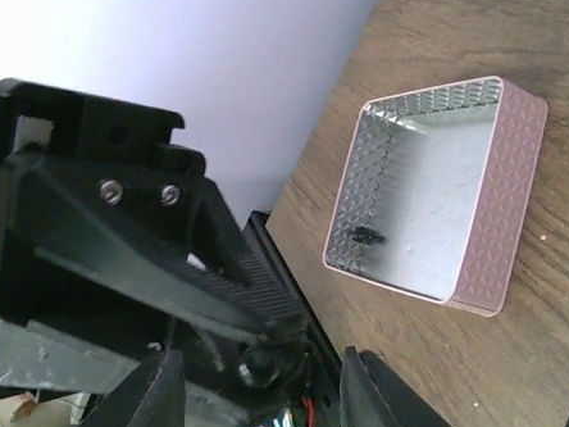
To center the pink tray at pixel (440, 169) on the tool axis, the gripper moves 16 cm to the right and 10 cm down.
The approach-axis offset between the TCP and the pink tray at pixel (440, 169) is 35 cm.
